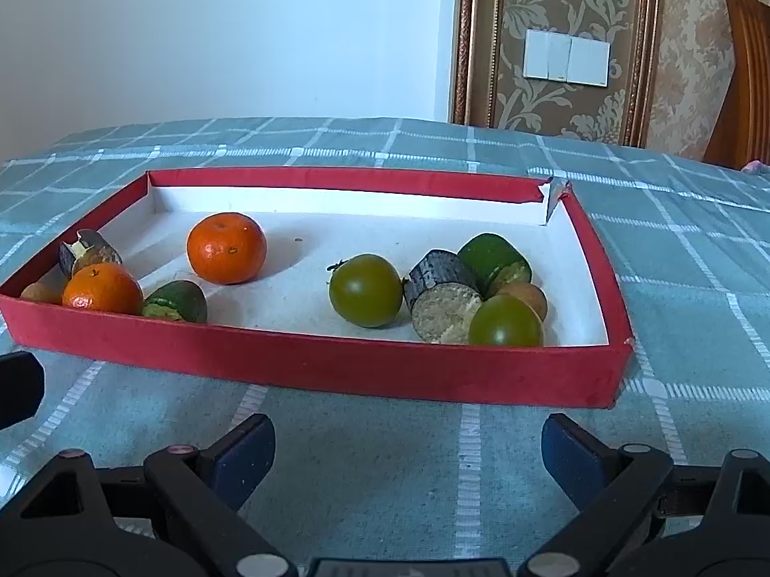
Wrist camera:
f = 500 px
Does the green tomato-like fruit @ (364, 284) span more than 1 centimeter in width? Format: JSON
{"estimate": true}
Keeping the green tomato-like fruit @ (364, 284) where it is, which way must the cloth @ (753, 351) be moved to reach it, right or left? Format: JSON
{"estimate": "left"}
